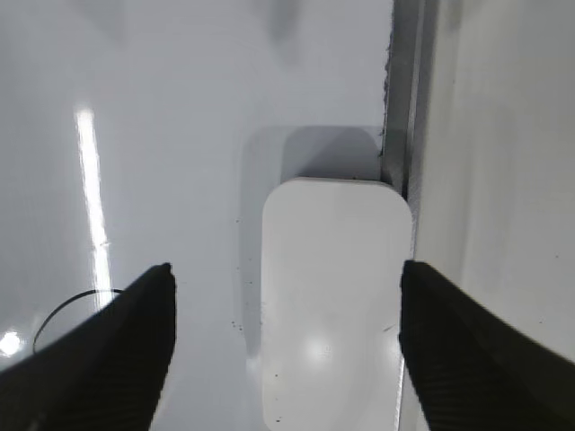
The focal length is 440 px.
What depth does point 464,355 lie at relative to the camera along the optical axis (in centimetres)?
8.3

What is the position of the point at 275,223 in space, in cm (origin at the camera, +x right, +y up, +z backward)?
(-0.6, -1.0, -18.5)

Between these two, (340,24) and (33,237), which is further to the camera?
(33,237)

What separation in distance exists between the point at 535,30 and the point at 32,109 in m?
0.227

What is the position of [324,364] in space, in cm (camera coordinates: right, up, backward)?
(1.6, -7.4, -19.8)

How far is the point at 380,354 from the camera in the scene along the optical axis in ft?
0.627

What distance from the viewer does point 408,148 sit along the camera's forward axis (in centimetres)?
19.3

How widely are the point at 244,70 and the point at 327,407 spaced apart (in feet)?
0.517

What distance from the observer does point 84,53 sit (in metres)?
0.204

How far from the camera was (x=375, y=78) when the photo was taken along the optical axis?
186mm

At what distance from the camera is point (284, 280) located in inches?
7.50

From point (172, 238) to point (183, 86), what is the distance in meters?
0.076

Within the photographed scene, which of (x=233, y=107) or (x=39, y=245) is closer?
(x=233, y=107)

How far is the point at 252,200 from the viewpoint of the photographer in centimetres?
21.2

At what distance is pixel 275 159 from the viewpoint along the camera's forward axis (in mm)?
204

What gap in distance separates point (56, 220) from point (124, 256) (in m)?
0.040

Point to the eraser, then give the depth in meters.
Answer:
(330,300), 0.188 meters

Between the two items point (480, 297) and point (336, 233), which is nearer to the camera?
point (336, 233)
